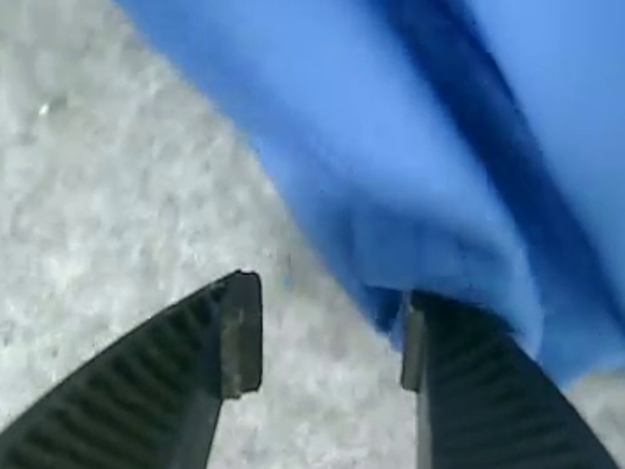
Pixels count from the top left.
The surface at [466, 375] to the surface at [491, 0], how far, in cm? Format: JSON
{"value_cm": 4.9}

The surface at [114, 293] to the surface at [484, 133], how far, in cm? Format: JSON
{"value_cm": 6.7}

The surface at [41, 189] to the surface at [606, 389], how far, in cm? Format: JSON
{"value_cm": 10.4}

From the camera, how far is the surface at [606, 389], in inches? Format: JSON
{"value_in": 5.7}

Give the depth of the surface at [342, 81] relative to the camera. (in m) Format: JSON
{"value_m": 0.107}

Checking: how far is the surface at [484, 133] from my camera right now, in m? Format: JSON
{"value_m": 0.116}

